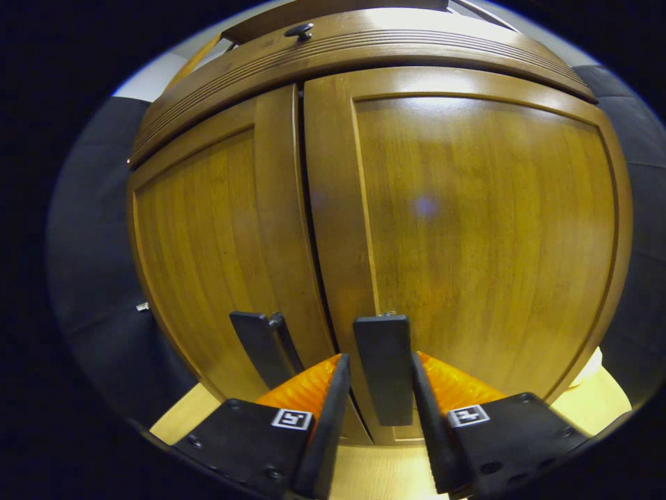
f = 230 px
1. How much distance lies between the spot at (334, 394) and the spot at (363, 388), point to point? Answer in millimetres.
It comes to 95 millimetres.
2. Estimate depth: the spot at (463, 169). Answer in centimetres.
Roughly 10.1 centimetres from the viewpoint.
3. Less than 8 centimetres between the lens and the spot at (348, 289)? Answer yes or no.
no
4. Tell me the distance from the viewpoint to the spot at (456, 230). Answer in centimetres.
11.1 centimetres or so.
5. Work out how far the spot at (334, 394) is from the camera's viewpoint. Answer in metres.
Close to 0.085 metres.
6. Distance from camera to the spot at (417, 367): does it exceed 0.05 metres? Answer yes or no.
yes
